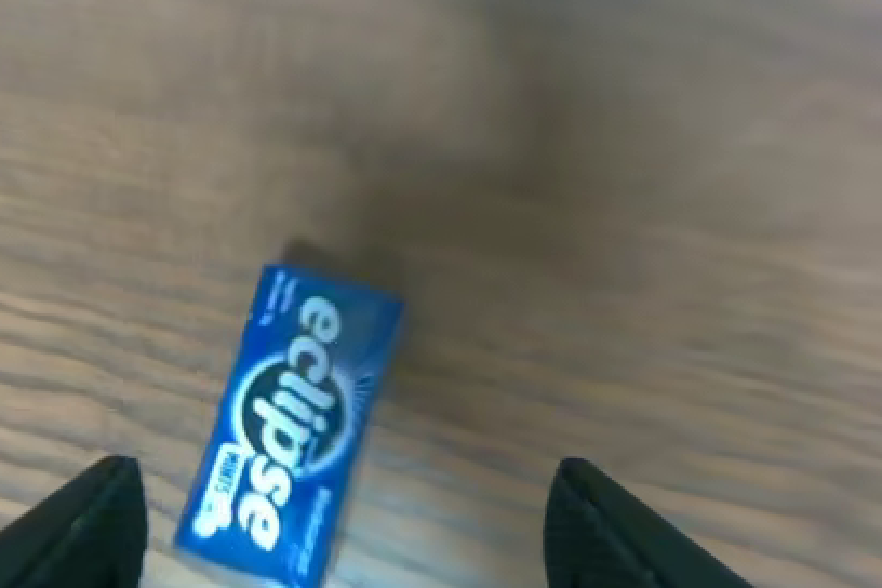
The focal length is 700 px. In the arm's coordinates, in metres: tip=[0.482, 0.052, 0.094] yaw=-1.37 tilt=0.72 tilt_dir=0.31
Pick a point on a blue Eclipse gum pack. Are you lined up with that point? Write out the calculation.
Blue Eclipse gum pack: pixel (260, 517)
Where the gripper would land, going straight down: (373, 463)
Error right in the picture ≈ -0.026 m
Error up in the picture ≈ -0.012 m
Picture right, in the arm's axes = (cos(yaw), sin(yaw)) = (cos(-1.37), sin(-1.37)) = (0.199, -0.980)
Picture up, in the arm's axes = (-sin(yaw), cos(yaw)) = (0.980, 0.199)
Move = error right · picture right + error up · picture up = -0.026 · (0.199, -0.980) + (-0.012) · (0.980, 0.199) = (-0.017, 0.023) m
Goal = tip + move = (0.482, 0.052) + (-0.017, 0.023) = (0.465, 0.075) m
Distance to move = √((-0.017)² + 0.023²) = 0.029 m
Lined up (within 0.02 m)? 0.029 ≥ 0.02, so no
